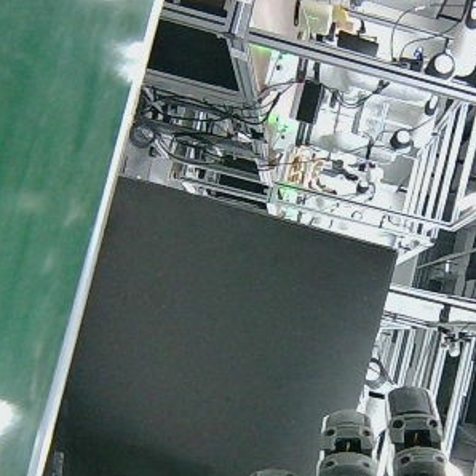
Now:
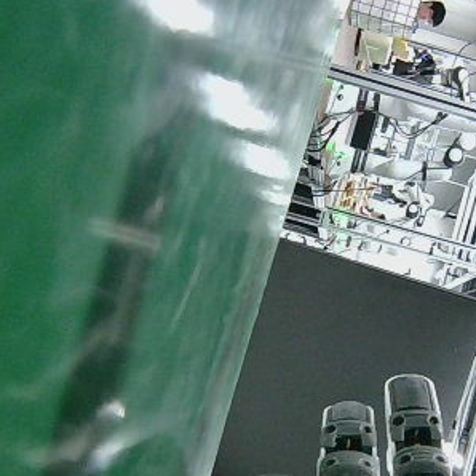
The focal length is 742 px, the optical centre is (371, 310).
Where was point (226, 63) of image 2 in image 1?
out of view
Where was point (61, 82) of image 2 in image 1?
out of view
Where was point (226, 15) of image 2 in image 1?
out of view
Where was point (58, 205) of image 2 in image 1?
out of view
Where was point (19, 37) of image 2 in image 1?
out of view
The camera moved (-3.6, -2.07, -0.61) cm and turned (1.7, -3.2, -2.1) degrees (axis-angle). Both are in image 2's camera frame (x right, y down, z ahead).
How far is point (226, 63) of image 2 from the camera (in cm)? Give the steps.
In image 1: out of view, so can't triangulate
Estimated depth ≈ 11.9 cm
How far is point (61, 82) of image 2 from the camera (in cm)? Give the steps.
In image 1: out of view, so can't triangulate
Estimated depth ≈ 6.5 cm
